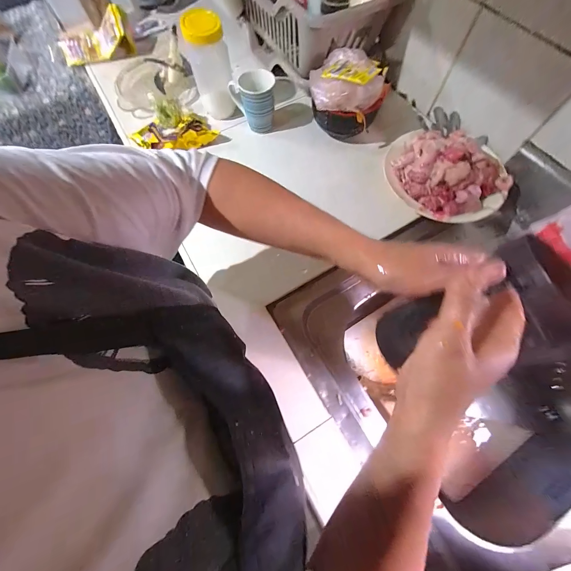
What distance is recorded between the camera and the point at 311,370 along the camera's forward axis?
1.350ft

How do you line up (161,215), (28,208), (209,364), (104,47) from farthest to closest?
(104,47) > (161,215) > (209,364) > (28,208)

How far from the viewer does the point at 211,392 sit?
202 mm

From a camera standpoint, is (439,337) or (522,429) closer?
(439,337)

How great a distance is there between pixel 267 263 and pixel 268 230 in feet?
0.604

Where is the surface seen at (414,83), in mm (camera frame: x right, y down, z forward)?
(315, -494, 636)

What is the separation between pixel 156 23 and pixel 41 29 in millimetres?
362

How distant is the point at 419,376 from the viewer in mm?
185

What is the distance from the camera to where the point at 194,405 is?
0.189 m

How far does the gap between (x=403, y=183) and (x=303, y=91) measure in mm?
321

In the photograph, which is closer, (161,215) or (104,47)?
(161,215)

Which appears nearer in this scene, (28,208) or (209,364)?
(28,208)

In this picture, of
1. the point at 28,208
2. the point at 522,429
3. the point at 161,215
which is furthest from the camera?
the point at 522,429

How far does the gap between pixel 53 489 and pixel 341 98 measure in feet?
1.902

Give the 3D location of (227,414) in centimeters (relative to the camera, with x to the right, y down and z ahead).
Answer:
(-4.4, 9.8, 19.9)

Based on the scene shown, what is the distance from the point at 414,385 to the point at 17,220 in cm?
26.7

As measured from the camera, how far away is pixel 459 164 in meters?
0.436

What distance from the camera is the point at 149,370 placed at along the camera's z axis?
185mm

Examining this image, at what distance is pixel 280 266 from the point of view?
1.484ft

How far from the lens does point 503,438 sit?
489mm

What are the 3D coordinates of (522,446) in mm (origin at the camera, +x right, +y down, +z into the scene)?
(443, 300, 487)

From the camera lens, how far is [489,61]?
0.513 meters

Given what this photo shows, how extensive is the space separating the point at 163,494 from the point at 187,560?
33mm
